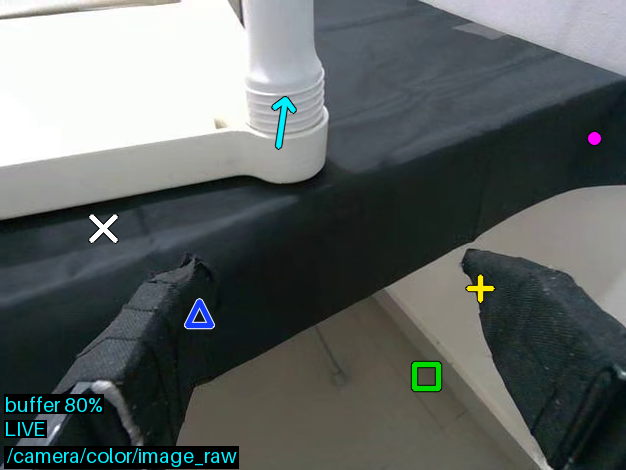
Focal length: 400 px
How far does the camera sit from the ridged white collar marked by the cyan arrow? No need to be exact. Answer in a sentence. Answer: From the lens, the ridged white collar marked by the cyan arrow is about 22 cm away.
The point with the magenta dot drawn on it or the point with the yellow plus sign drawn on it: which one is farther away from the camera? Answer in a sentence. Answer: Comparing the point with the yellow plus sign drawn on it and the point with the magenta dot drawn on it, the more distant object is the point with the magenta dot drawn on it.
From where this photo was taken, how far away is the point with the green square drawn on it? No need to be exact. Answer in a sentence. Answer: The depth of the point with the green square drawn on it is 87 cm.
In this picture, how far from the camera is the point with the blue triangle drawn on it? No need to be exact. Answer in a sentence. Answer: The scene depth at the point with the blue triangle drawn on it is 9 cm.
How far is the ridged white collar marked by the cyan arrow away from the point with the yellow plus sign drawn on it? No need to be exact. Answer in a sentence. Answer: The vector from the ridged white collar marked by the cyan arrow to the point with the yellow plus sign drawn on it has a length of 16 cm.
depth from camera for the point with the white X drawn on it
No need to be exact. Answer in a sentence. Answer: The point with the white X drawn on it appears at a camera distance of 22 cm.
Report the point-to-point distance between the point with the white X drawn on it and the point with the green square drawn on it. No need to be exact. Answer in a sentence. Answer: Between the point with the white X drawn on it and the point with the green square drawn on it, the distance is 81 cm.
